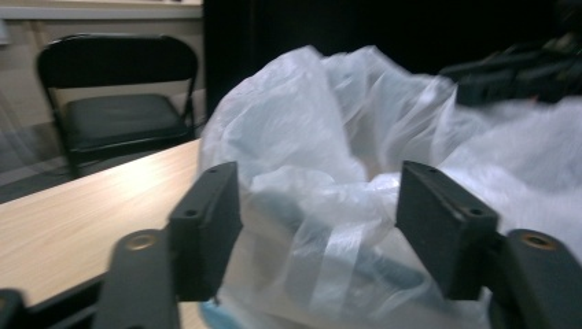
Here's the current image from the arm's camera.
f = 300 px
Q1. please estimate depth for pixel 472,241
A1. 0.2 feet

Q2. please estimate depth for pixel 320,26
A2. 4.9 feet

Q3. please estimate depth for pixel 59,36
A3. 4.1 feet

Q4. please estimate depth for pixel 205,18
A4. 4.9 feet

